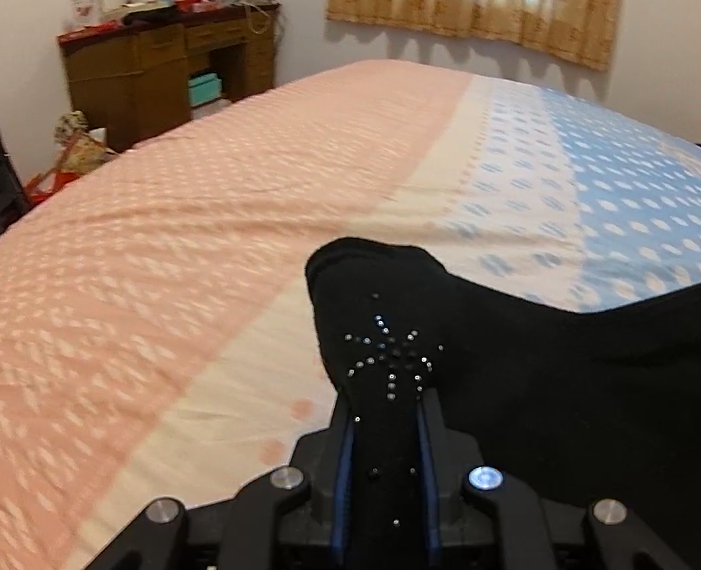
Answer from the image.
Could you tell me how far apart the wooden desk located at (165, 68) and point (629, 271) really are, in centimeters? 181.3 centimeters
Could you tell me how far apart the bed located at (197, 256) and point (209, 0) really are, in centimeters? 217.0 centimeters
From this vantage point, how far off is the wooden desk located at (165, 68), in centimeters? 145.9 centimeters
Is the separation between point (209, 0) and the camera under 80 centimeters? nope
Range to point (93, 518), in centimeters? 14.9 centimeters
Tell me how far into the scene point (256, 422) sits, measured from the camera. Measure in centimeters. 21.2 centimeters
